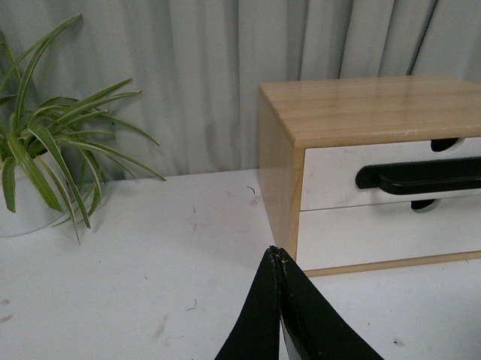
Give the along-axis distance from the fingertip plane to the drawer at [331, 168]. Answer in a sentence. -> Depth-wise, along the approach, the drawer at [331, 168] lies in front of the fingers by 20.9 cm.
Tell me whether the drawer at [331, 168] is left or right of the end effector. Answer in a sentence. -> To center on the drawer at [331, 168], the arm must translate right.
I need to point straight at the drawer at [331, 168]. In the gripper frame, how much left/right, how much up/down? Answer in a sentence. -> The in-plane displacement from the gripper axis to the drawer at [331, 168] amounts to 8.9 cm to the right and 7.6 cm down.
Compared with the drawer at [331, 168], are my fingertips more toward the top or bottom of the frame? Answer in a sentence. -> The fingertips are nearer the bottom of the frame than the drawer at [331, 168].
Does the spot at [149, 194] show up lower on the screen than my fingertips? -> No.
